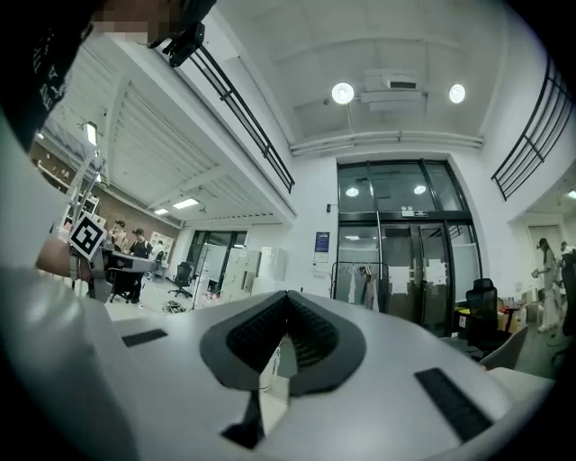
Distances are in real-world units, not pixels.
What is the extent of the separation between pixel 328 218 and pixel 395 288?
1.936 metres

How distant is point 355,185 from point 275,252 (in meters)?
2.549

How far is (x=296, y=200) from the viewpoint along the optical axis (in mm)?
3376

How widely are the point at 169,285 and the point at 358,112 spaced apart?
26.595 feet

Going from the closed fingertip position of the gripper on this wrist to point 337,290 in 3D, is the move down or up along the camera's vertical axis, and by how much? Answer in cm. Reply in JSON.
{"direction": "down", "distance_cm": 115.5}

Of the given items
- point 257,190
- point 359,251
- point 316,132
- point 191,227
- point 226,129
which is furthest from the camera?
point 191,227

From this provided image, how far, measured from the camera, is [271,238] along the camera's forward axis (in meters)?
3.236

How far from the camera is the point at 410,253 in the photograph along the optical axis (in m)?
2.143

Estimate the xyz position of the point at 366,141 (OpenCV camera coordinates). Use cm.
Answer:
(201.8, -221.4, 290.5)

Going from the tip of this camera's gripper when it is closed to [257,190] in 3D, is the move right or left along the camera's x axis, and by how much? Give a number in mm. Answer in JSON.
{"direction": "left", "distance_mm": 467}

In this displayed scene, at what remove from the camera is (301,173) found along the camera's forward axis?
3.671 meters

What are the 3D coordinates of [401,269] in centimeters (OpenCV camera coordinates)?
(217.8, 80.9, 212.4)

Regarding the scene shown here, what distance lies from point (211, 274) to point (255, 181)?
3552 mm

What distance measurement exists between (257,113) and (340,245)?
3326 mm

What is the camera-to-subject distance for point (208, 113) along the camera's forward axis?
112.2cm

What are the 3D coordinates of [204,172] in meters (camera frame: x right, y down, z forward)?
(-1.475, -0.973, 2.096)

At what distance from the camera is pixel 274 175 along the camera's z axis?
2.242 metres

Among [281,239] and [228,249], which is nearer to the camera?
[281,239]

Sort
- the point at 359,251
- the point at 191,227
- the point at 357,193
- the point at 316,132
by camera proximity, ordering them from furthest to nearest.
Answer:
the point at 191,227
the point at 316,132
the point at 357,193
the point at 359,251

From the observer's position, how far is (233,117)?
136.5cm

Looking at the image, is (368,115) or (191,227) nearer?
(368,115)

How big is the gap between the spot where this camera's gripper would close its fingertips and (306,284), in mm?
2651

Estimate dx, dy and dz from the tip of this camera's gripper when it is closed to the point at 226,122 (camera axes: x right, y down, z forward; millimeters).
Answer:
(-714, -1270, 1173)

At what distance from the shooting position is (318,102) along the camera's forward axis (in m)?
2.941

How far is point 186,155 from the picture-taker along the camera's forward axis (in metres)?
1.749

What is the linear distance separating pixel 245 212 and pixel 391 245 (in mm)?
3486

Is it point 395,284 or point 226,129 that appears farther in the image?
point 395,284
